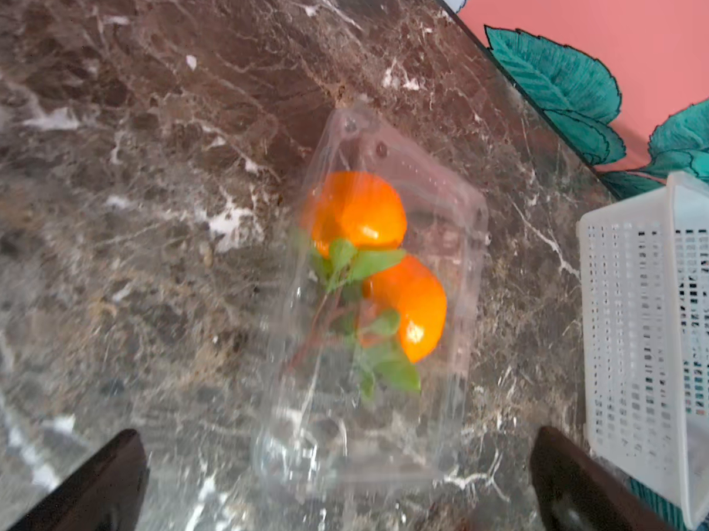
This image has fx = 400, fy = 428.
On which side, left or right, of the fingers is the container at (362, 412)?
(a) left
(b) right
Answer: (b)
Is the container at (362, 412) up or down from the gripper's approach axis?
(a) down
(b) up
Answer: (a)
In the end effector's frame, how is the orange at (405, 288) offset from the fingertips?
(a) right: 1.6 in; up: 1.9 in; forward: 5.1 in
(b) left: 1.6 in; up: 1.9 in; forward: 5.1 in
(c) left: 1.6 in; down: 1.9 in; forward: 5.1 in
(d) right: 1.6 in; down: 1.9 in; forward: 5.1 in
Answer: (d)
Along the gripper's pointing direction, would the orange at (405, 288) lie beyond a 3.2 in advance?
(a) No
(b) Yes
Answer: (b)
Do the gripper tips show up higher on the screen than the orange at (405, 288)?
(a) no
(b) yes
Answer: (a)
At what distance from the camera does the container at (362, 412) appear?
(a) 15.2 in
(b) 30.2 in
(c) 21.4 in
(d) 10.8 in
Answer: (d)
